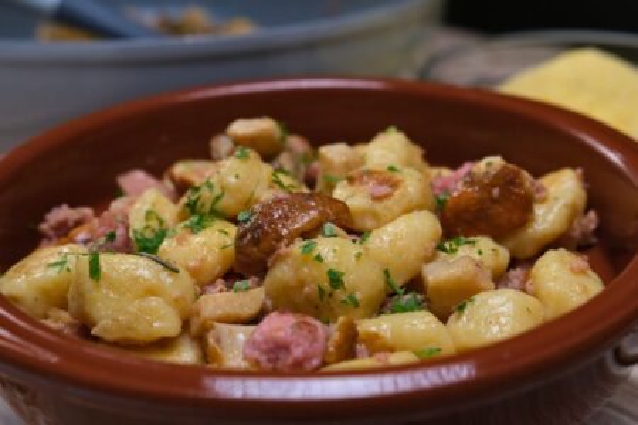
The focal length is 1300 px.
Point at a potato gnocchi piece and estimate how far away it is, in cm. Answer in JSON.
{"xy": [129, 298], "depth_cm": 33.1}
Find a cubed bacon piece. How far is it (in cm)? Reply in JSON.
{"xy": [287, 343], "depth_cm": 30.8}
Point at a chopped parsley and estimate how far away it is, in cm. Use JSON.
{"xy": [454, 244], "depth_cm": 36.6}
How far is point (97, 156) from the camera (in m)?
0.428
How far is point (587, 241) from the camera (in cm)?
39.1
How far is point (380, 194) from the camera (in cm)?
37.1
